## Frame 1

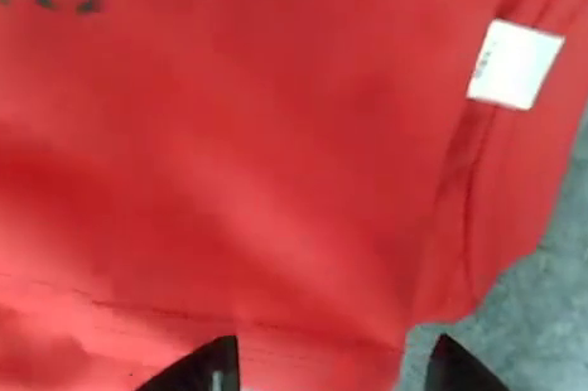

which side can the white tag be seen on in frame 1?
Right
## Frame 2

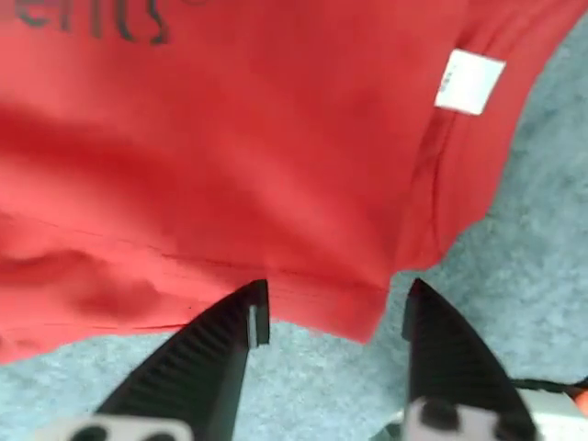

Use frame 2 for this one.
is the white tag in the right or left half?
Right
